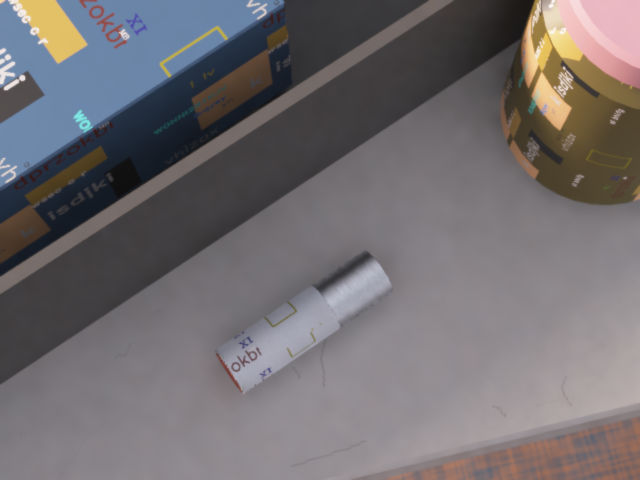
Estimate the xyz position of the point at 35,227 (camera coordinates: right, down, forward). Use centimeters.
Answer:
(-9.9, -0.4, 40.1)

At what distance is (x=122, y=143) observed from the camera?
0.39 meters

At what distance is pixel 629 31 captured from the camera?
1.102 feet

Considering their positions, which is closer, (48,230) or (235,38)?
(235,38)

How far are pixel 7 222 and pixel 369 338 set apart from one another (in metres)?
0.13

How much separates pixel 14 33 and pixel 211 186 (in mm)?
82

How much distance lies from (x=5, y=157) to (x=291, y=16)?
14.0 centimetres

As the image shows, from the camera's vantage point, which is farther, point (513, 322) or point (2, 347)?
point (513, 322)

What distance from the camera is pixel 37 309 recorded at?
373mm

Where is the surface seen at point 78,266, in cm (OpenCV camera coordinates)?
(-7.6, 0.8, 36.4)

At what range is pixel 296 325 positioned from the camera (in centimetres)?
40.0

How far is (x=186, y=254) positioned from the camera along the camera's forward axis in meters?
0.42

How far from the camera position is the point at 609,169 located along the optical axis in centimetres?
39.6

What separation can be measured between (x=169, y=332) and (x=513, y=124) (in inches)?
5.77

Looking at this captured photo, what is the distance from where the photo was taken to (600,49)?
0.34 metres

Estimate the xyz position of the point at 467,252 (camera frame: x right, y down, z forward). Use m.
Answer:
(0.055, 0.005, 0.428)

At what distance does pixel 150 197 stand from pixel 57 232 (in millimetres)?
76

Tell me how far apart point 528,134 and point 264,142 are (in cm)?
9.9

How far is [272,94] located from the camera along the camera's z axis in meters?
0.43

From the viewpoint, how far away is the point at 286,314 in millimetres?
402
